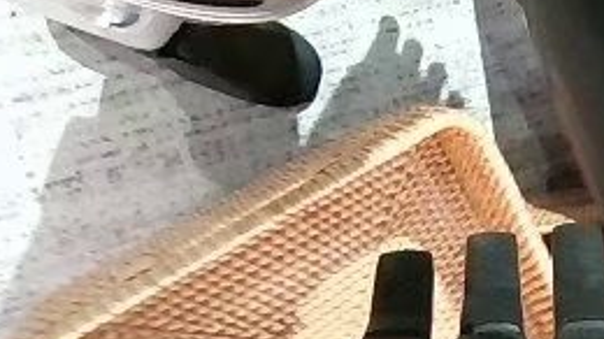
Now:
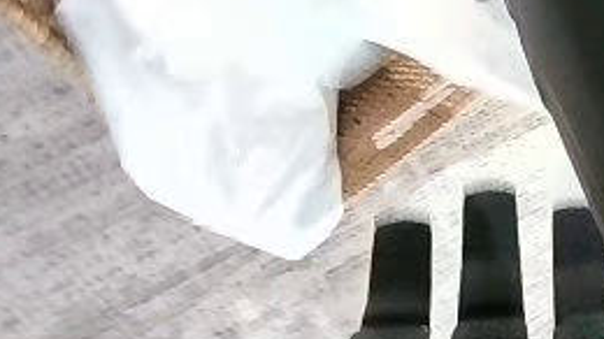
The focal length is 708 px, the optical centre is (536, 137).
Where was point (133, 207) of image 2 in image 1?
out of view
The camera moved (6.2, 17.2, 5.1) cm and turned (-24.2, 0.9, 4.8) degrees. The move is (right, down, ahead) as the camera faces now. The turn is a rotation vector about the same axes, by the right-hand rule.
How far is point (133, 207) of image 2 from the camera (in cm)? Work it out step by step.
Same point in image 1: out of view, so can't triangulate
Depth ≈ 95.5 cm
